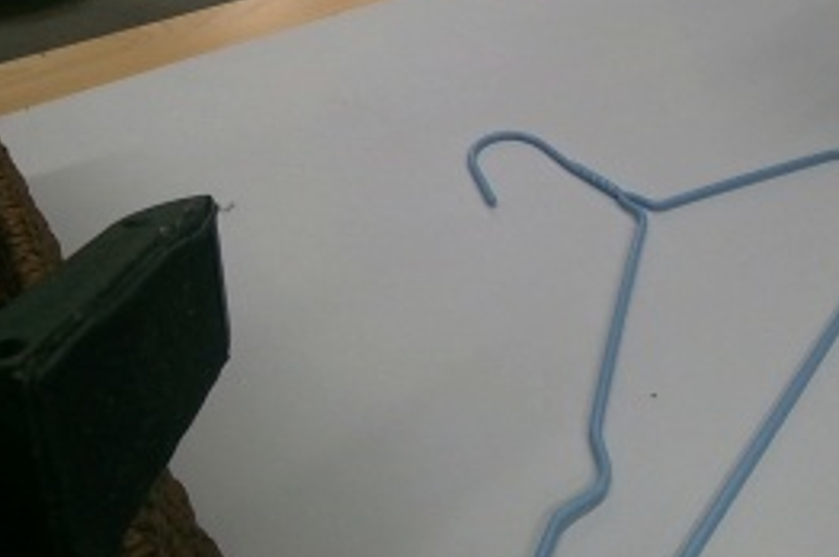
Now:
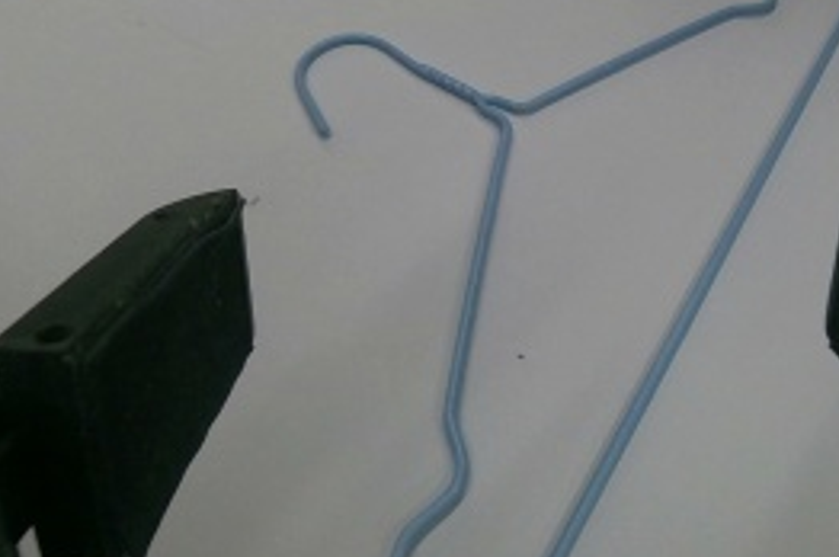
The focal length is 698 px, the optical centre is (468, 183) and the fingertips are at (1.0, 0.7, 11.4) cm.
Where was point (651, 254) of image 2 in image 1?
[768, 332]
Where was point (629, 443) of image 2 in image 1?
[750, 476]
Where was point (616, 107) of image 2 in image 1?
[736, 215]
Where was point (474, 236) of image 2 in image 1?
[615, 298]
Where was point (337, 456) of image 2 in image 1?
[497, 449]
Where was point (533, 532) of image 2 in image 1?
[665, 536]
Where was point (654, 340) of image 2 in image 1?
[772, 399]
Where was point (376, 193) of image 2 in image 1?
[533, 255]
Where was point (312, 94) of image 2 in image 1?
[482, 172]
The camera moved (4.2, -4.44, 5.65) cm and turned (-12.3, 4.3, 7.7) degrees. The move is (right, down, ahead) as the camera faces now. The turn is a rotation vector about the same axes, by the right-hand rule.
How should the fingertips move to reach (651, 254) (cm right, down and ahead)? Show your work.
In image 1: (768, 332)
Lens distortion: small
Corrected for the turn = (768, 332) rotated by (12.3, -4.3, -7.7) degrees = (710, 142)
Shift in y = 142 - 254 = -112 px
Pixels from centre = 142 - 183 = -41 px
Depth = (focal length · move down - pixels from centre · move ahead) / shift = (698 · (-4.44) - (-41) · 5.65) / (-112) = (-3099.12 - (-231.65)) / (-112) = -2867.47 / (-112) = 25.6 cm
Right of the camera = (x - centre x) · depth / focal length = (651 - 468) · 25.6 / 698 = 6.7 cm
Down from the camera = (y - centre y) · depth / focal length = (254 - 183) · 25.6 / 698 = 2.6 cm
From the fingertips = (right, down, depth) - fingertips = (6.7, 2.6, 25.6) - (1.0, 0.7, 11.4) = (5.7, 1.9, 14.2) cm
Is that point where the fingertips would close? no
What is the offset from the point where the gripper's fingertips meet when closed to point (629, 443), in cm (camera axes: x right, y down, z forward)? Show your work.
In image 1: (750, 476)
Lens distortion: small
Corrected for the turn = (750, 476) rotated by (12.3, -4.3, -7.7) degrees = (701, 274)
Shift in y = 274 - 443 = -169 px
Pixels from centre = 274 - 183 = 91 px
Depth = (focal length · move down - pixels from centre · move ahead) / shift = (698 · (-4.44) - 91 · 5.65) / (-169) = (-3099.12 - 514.15) / (-169) = -3613.27 / (-169) = 21.4 cm
Right of the camera = (x - centre x) · depth / focal length = (629 - 468) · 21.4 / 698 = 4.9 cm
Down from the camera = (y - centre y) · depth / focal length = (443 - 183) · 21.4 / 698 = 8.0 cm
From the fingertips = (right, down, depth) - fingertips = (4.9, 8.0, 21.4) - (1.0, 0.7, 11.4) = (3.9, 7.3, 10.0) cm
Is that point where the fingertips would close? no
